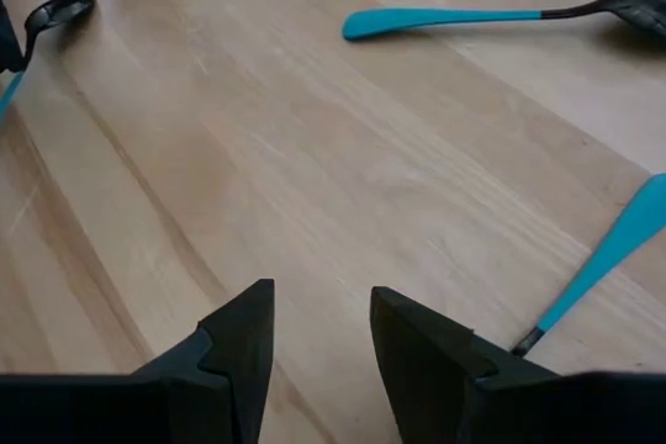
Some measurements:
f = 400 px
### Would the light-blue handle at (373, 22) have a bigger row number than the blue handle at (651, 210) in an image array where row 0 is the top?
no

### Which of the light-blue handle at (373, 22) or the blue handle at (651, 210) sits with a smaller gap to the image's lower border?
the blue handle

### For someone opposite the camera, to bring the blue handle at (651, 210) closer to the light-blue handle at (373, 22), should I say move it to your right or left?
right

